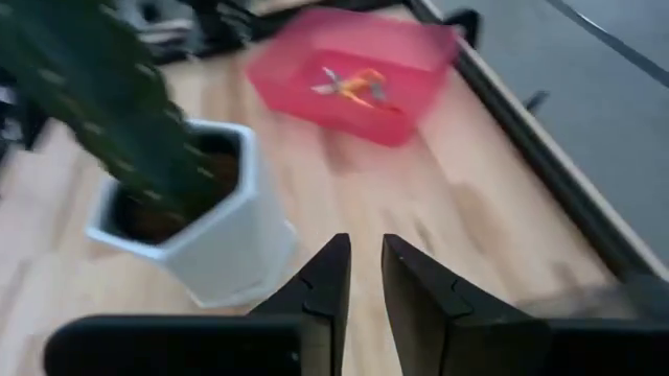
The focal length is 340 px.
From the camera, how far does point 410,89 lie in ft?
1.65

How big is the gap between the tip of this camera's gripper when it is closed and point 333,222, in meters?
0.28

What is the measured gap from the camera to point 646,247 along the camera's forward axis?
12.30 inches

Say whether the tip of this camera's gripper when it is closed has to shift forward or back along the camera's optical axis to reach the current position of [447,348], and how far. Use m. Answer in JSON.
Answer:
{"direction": "back", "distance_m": 0.052}

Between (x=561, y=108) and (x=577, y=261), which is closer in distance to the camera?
(x=577, y=261)

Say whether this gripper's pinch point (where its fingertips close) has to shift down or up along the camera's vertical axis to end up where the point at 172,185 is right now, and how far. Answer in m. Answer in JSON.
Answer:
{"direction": "up", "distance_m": 0.021}

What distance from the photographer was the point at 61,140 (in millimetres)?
564

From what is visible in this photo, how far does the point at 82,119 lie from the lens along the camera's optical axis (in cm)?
18.1

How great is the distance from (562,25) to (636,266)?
2.23 meters

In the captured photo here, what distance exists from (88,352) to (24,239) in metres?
0.56

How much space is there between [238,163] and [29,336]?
0.31 m

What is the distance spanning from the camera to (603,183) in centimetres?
131.9

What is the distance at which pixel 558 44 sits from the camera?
1.88 meters

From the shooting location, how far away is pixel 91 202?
1.530ft

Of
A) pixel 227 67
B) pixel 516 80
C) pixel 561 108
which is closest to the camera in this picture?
pixel 227 67

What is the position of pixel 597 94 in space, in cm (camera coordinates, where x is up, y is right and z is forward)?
(45.3, 125.6, 160.7)

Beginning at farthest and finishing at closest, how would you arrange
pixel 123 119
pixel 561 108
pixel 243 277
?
1. pixel 561 108
2. pixel 243 277
3. pixel 123 119

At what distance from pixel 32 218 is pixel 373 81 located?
0.52 metres

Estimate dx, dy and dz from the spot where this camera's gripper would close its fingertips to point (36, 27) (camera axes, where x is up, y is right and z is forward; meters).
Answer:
(0.090, -0.143, 0.040)

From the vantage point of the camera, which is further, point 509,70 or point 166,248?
point 509,70

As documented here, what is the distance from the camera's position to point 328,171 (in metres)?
0.43

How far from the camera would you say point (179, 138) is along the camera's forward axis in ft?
0.74

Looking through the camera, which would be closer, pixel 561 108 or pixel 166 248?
pixel 166 248

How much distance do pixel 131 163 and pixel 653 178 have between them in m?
1.75

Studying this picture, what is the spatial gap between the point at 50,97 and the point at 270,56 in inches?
14.77

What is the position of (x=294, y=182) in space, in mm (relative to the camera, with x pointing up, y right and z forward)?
(9, -51, 432)

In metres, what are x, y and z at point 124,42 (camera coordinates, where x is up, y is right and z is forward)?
(0.077, -0.109, 0.175)
